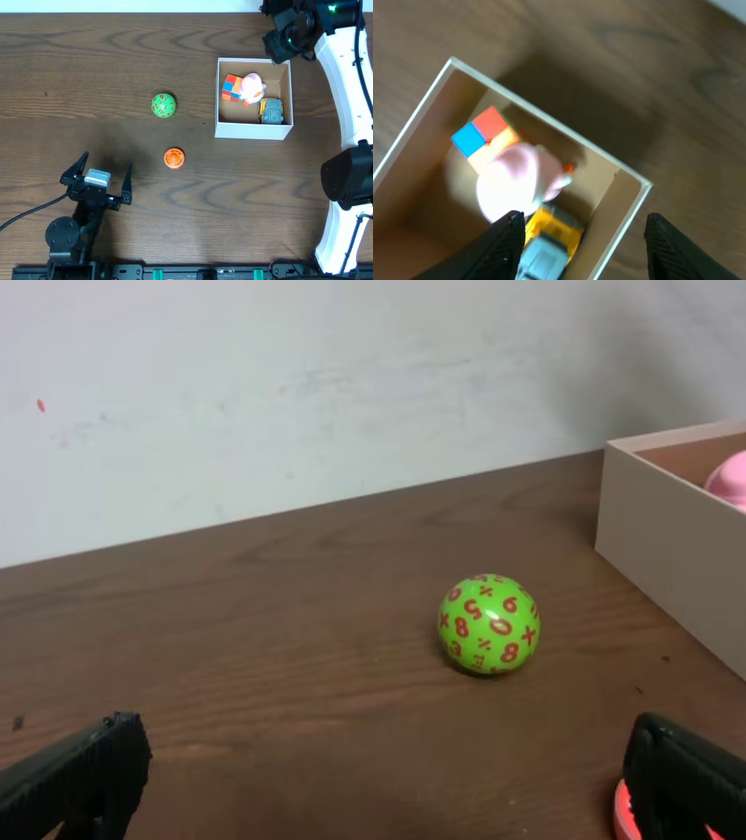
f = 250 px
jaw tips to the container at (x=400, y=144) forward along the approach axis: 93 mm
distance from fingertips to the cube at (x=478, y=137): 165 mm
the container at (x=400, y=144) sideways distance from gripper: Left: 135 mm
